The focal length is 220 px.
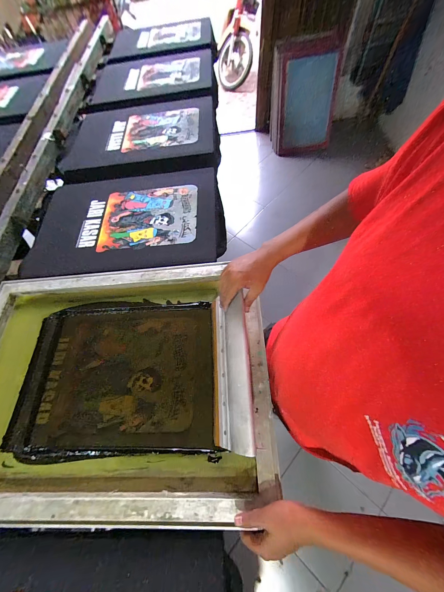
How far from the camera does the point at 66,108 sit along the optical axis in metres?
1.038

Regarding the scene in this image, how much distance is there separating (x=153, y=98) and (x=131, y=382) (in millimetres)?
1370

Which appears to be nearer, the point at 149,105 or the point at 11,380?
the point at 11,380

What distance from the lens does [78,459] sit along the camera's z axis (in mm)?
454

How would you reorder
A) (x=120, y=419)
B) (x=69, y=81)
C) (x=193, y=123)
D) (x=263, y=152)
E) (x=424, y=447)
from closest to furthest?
(x=424, y=447) → (x=120, y=419) → (x=193, y=123) → (x=69, y=81) → (x=263, y=152)

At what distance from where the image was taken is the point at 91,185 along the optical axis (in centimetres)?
86.0

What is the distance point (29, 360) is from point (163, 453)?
425 mm

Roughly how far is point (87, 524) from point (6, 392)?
0.352 meters

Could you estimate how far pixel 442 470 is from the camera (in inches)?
6.79

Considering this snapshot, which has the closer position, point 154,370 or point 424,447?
point 424,447

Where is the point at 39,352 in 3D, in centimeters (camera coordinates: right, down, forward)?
(-47.0, 14.5, 57.4)

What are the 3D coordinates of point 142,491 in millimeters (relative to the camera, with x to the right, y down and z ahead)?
(-152, 371, 422)

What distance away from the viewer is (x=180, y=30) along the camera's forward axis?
118.8 cm

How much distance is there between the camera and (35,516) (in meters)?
0.401

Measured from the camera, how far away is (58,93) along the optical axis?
1.074 m

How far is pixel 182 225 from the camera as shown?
2.298 feet

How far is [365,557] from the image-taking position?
0.305m

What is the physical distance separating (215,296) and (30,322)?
0.507 m

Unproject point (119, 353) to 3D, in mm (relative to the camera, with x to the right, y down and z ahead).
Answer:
(-253, 143, 551)

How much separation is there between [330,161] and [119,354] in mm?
2062

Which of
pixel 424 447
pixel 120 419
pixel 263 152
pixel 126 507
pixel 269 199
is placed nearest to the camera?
pixel 424 447

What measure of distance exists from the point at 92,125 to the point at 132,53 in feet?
2.394
